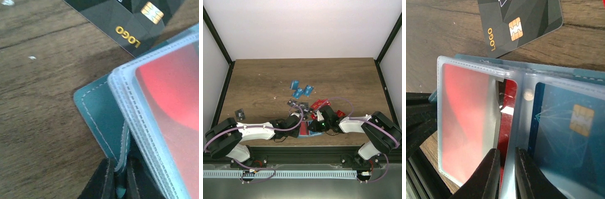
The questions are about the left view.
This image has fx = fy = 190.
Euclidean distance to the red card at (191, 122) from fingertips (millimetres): 41
